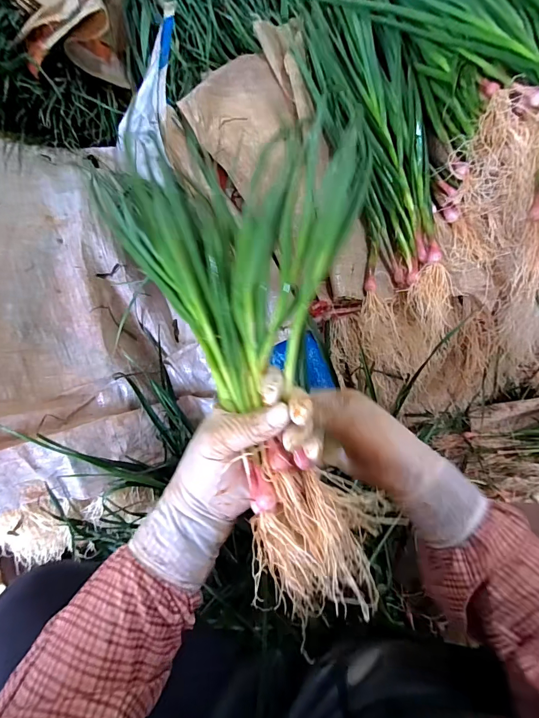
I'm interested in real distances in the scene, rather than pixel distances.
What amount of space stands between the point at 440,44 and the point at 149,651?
0.732 meters

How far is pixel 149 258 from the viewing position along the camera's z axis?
384mm

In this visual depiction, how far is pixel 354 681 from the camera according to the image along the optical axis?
0.364 meters

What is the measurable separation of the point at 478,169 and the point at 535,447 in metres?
0.560

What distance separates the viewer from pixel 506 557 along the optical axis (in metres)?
0.298

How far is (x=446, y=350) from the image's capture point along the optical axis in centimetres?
54.1

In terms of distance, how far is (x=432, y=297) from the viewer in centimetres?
43.9

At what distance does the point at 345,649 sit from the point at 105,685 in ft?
0.850

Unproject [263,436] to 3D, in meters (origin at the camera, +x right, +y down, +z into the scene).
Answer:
(-0.004, 0.053, 0.259)

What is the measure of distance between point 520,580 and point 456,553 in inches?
1.83

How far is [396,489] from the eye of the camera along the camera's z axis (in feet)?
1.104

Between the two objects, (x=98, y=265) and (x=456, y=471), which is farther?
(x=98, y=265)

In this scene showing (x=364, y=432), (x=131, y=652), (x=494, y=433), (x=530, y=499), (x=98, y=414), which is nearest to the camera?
(x=131, y=652)

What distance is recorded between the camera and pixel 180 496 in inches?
11.37

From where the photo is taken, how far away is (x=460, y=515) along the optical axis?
313mm

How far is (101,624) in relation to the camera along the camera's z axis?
25.8cm

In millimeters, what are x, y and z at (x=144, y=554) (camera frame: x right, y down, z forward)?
(-92, 144, 278)

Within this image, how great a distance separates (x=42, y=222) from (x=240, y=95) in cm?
34.4

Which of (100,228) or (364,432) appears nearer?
(364,432)

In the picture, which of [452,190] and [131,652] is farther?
[452,190]

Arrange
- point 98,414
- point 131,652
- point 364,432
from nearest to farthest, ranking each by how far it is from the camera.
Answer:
1. point 131,652
2. point 364,432
3. point 98,414

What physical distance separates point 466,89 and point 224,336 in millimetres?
462

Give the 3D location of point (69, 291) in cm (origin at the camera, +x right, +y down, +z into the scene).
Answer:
(-27.0, -9.1, 51.0)
